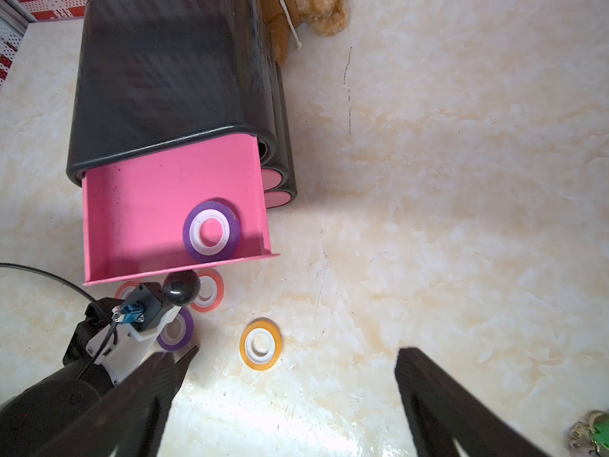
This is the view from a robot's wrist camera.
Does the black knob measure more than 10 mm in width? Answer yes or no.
yes
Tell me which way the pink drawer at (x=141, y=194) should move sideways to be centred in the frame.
right
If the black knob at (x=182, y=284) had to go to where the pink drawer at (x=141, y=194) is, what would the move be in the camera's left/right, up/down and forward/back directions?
left 58 mm, up 76 mm, forward 42 mm
